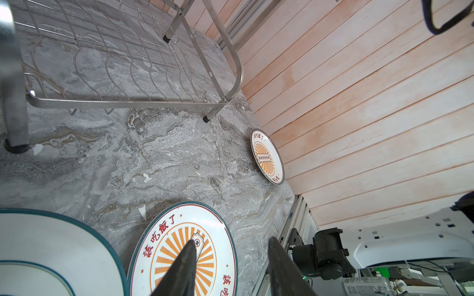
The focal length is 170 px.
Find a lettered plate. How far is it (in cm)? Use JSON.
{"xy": [265, 154], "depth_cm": 59.2}
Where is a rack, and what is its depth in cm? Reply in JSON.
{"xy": [112, 51], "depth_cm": 29.8}
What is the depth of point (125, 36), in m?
0.337
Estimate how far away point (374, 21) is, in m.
0.514
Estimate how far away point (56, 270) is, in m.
0.155
